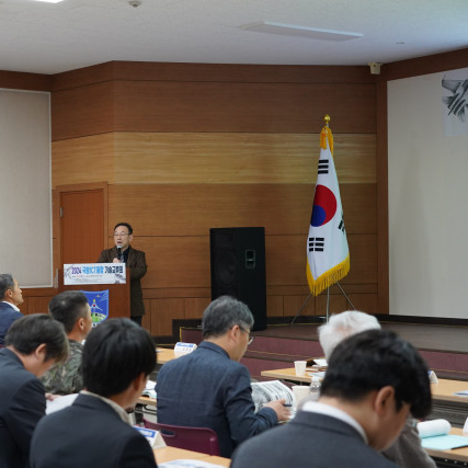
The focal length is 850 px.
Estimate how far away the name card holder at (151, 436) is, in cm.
354.5
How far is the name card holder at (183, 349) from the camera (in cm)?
640.2
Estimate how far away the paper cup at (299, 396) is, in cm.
421.7
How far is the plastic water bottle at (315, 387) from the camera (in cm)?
443.8
